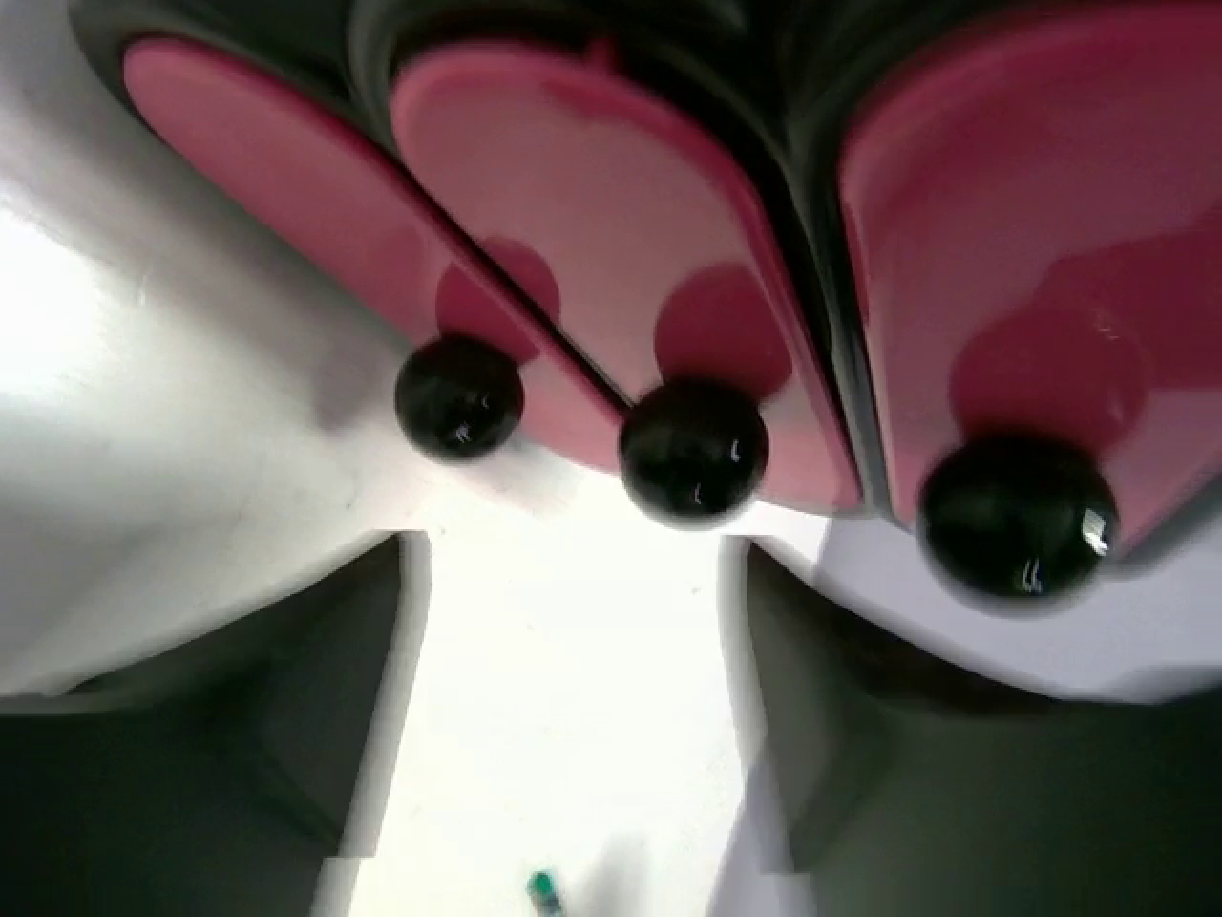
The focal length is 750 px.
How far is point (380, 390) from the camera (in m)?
0.205
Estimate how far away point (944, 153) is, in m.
0.070
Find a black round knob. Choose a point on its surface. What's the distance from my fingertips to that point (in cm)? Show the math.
Where the fingertips would meet: at (569, 550), depth ≈ 14.9 cm
Black round knob: at (461, 396), depth ≈ 16.7 cm
Ahead = object depth − fingertip depth = 16.7 − 14.9 = 1.8 cm
Right of the fingertips ≈ -2.5 cm
Down from the fingertips ≈ -3.2 cm
Distance = √(ahead² + right² + down²) = √(1.8² + (-2.5)² + (-3.2)²) = 4.4 cm
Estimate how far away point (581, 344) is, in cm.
14.9
